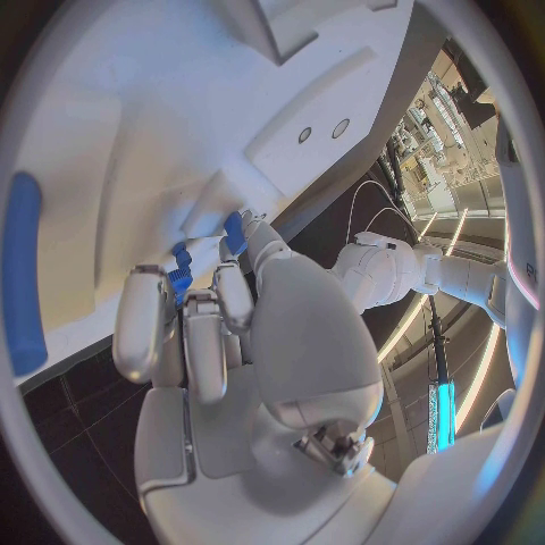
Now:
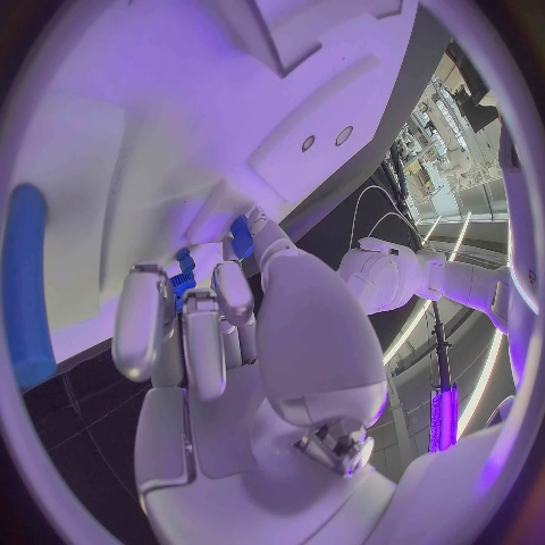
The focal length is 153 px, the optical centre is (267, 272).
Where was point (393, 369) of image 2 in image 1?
[390, 364]
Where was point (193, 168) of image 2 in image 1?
[189, 159]
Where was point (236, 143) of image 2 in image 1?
[233, 134]
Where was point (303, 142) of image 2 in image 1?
[300, 134]
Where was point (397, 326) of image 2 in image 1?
[394, 321]
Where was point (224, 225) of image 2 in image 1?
[220, 218]
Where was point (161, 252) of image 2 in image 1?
[158, 246]
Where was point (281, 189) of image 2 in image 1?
[277, 181]
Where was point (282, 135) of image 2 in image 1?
[278, 127]
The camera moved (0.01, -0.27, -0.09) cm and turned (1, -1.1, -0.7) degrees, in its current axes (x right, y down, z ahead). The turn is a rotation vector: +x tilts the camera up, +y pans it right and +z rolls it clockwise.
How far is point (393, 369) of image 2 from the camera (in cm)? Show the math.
Same point in image 1: (390, 364)
Lens distortion: too large to triangulate
Depth ≈ 219.7 cm
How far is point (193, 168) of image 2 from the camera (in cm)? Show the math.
Same point in image 1: (189, 159)
Lens distortion: too large to triangulate
Depth ≈ 6.9 cm
